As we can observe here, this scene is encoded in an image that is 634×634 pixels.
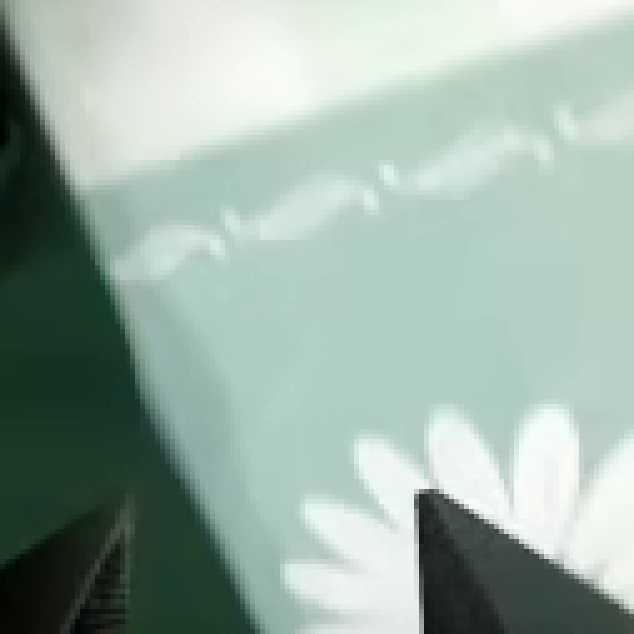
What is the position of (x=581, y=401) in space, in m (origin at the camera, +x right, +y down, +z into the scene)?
(0.059, 0.019, 0.257)

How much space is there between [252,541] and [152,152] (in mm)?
104

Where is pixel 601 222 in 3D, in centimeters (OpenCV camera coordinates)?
(5.9, -2.0, 23.9)

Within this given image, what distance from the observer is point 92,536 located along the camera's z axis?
0.169m

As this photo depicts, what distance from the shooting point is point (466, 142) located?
239 millimetres

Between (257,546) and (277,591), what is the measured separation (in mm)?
14

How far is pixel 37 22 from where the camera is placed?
0.816 feet

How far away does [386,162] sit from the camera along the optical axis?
244 millimetres

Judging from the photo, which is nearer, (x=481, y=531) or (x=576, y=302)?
(x=481, y=531)

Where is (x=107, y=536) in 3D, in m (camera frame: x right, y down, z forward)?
(-0.031, 0.033, 0.170)

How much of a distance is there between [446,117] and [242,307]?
6.6 centimetres

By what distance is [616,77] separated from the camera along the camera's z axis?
0.226 metres

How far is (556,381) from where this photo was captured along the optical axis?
0.256 metres

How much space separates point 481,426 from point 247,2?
0.108 m

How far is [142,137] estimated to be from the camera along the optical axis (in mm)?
255

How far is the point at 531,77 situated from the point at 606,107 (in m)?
0.016

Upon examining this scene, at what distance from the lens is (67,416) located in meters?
0.293

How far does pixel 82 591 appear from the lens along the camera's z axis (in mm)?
155

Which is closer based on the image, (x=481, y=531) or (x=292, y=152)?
(x=481, y=531)

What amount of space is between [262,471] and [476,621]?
12.7cm
